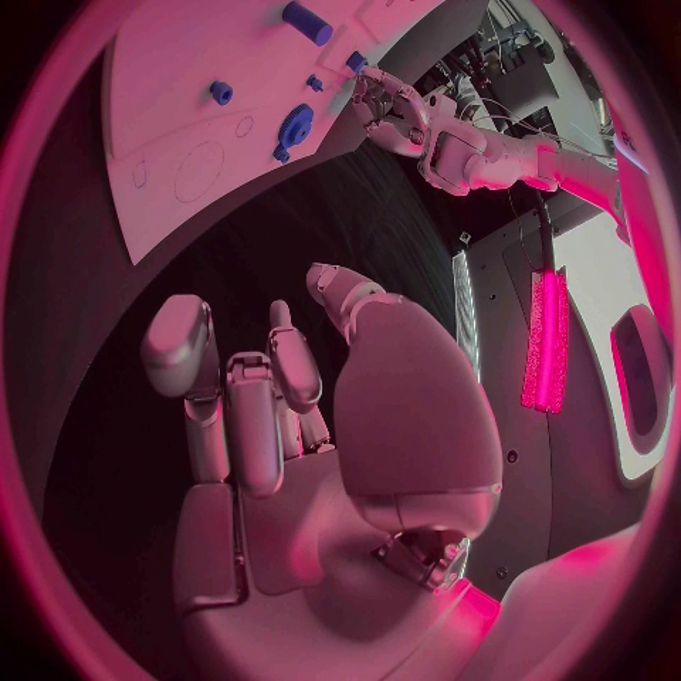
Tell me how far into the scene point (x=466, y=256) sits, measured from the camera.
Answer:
The depth is 2.880m.
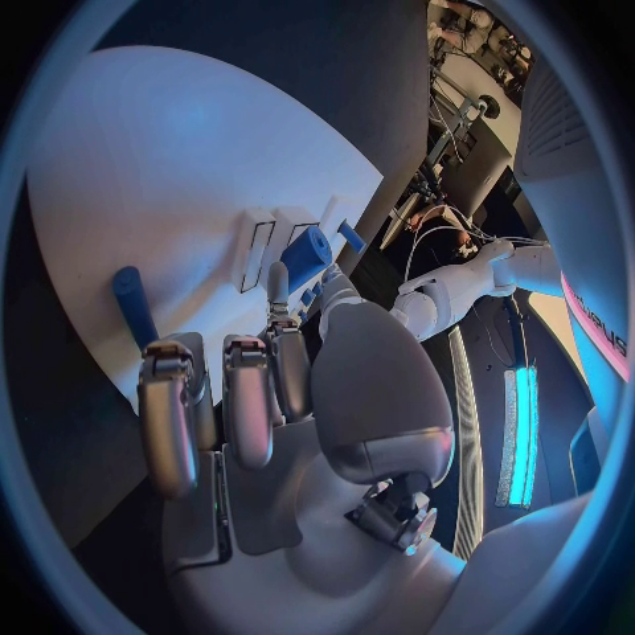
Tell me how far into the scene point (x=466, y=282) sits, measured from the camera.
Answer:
The depth is 0.316m.
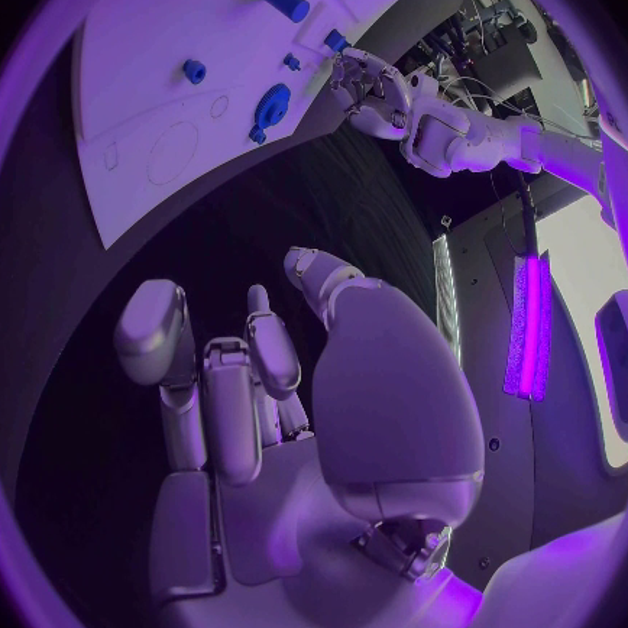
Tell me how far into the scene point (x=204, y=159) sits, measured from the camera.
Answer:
The depth is 0.201m.
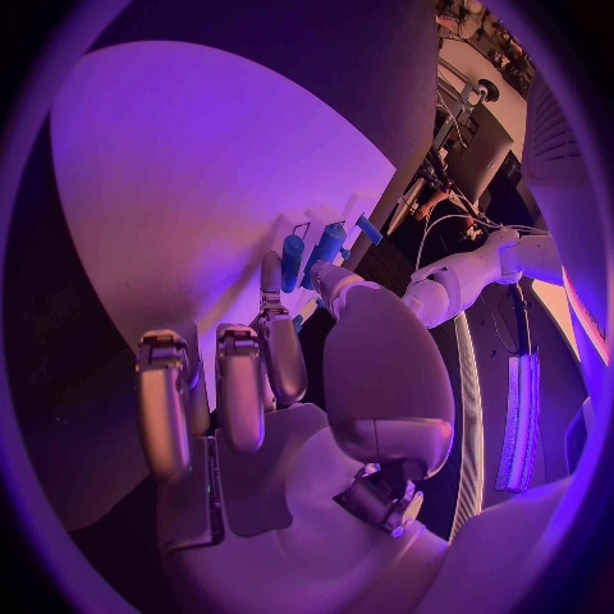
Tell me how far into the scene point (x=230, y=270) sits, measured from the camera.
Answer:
The depth is 0.108m.
